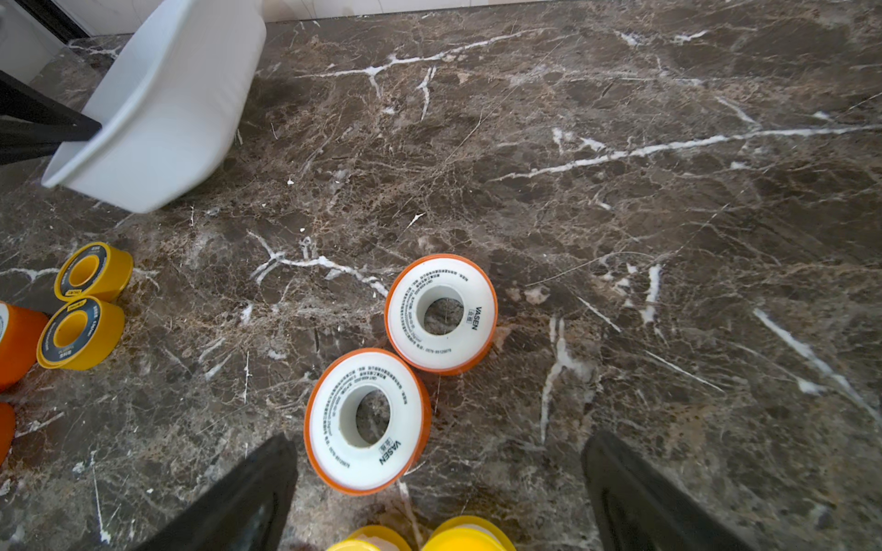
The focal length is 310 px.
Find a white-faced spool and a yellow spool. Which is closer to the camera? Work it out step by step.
White-faced spool: pixel (442, 276), depth ≈ 20.3 cm
Yellow spool: pixel (96, 272), depth ≈ 27.1 cm
Compare the depths: 20.3 < 27.1
Answer: white-faced spool
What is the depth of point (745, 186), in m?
0.213
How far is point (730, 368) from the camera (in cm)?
17.4
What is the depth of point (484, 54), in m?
0.317
